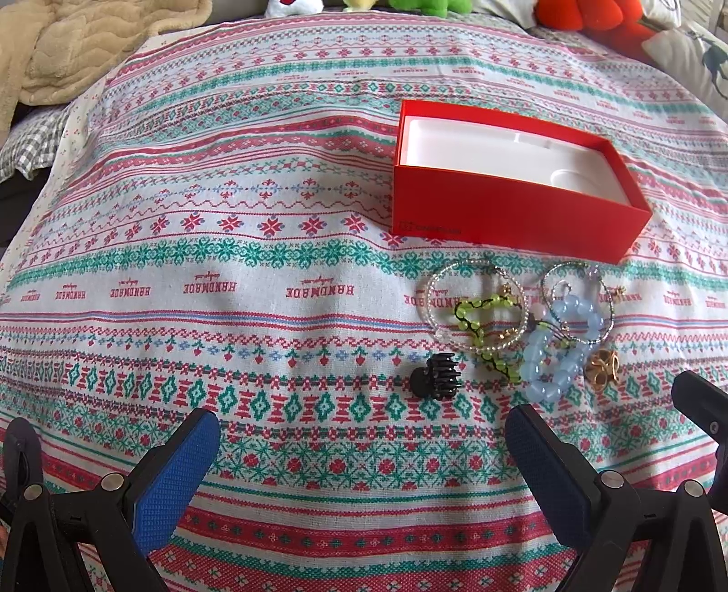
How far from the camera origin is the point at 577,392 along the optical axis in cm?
16.4

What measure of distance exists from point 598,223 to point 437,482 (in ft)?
0.618

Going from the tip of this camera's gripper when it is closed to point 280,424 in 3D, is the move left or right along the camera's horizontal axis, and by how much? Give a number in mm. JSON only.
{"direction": "left", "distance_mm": 44}

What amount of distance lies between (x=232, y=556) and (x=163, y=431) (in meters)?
0.082

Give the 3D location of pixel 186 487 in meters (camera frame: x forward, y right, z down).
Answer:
(0.078, -0.053, 0.054)

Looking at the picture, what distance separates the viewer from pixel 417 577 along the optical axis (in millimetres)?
119

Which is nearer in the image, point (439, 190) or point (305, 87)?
point (439, 190)

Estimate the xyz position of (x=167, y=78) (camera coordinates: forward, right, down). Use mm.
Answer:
(367, -311, -360)

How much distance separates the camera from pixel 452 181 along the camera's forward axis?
0.179 metres

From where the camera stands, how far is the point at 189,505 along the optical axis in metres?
0.138

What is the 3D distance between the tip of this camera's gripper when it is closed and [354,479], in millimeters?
47

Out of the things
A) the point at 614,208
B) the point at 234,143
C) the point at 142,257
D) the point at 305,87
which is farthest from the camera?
the point at 305,87

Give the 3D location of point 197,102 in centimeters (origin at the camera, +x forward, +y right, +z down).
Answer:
(30.6, -19.8, -24.3)

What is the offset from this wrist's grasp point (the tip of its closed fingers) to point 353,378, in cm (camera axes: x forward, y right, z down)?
(4.3, -0.5, 0.3)

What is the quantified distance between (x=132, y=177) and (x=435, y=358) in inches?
12.30

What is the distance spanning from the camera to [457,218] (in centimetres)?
20.4

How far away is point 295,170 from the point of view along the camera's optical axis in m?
0.237

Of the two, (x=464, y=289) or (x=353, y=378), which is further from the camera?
(x=464, y=289)

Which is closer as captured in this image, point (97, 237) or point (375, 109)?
point (97, 237)

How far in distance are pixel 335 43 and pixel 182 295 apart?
0.395 metres

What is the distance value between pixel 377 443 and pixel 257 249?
142mm

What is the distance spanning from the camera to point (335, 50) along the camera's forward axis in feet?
1.157

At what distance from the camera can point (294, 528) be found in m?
0.132

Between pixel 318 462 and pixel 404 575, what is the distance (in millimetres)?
72

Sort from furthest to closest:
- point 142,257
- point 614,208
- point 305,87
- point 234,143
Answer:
point 305,87 > point 234,143 > point 142,257 > point 614,208

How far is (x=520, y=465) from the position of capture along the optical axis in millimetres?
94

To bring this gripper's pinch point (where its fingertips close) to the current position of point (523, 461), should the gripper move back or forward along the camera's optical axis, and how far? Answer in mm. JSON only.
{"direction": "back", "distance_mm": 39}
